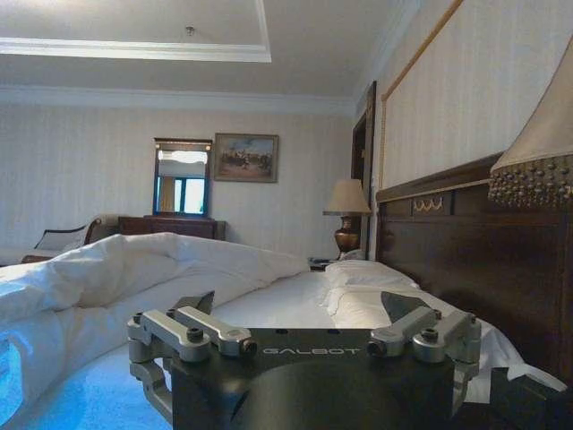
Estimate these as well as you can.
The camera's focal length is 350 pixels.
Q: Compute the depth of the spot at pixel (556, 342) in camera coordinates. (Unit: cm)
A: The camera is 80cm from the spot at pixel (556, 342).
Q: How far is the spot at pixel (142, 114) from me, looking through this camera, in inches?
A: 171in.
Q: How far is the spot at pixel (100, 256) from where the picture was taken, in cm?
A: I'd estimate 97cm.
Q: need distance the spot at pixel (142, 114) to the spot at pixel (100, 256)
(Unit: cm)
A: Around 385cm, point to point.
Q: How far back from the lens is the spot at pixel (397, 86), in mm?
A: I'd estimate 2426mm.
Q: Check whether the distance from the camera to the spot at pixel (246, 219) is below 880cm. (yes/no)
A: yes
